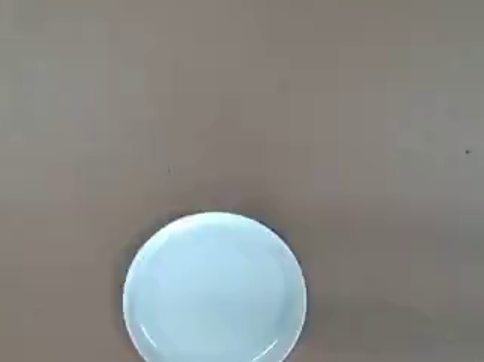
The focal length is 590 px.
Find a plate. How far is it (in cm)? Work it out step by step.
Pixel: (214, 303)
Opposite edges: (123, 301), (305, 301)
Span in pixels = 305 - 123 = 182 px
True span ≈ 18.4 cm
Distance = focal length × true span / span in pixels = 590 × 18.4 / 182 = 59.6 cm
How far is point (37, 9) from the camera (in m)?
0.570
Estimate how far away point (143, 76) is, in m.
0.579
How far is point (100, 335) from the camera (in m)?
0.619
